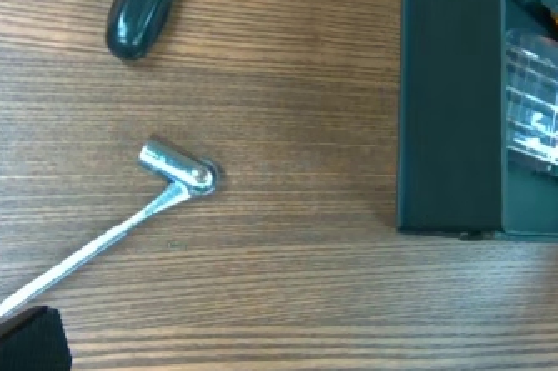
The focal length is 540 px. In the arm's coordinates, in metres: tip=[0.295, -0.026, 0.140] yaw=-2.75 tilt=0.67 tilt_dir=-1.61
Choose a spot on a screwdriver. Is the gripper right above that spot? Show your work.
Screwdriver: at (142, 5)
Spot straight below the gripper: (213, 265)
Gap right in the image ~ -0.036 m
Gap up in the image ~ 0.109 m
Image right, in the arm's axes = (cos(yaw), sin(yaw)) = (cos(-2.75), sin(-2.75)) = (-0.924, -0.382)
Image up, in the arm's axes = (-sin(yaw), cos(yaw)) = (0.382, -0.924)
Move = gap right * image right + gap up * image up = -0.036 * (-0.924, -0.382) + 0.109 * (0.382, -0.924) = (0.075, -0.087) m
Goal = tip + move = (0.295, -0.026) + (0.075, -0.087) = (0.370, -0.113) m
Length of the move = sqrt(0.075**2 + (-0.087)**2) = 0.115 m
Lined up (within 0.02 m)? 0.115 >= 0.02, so no
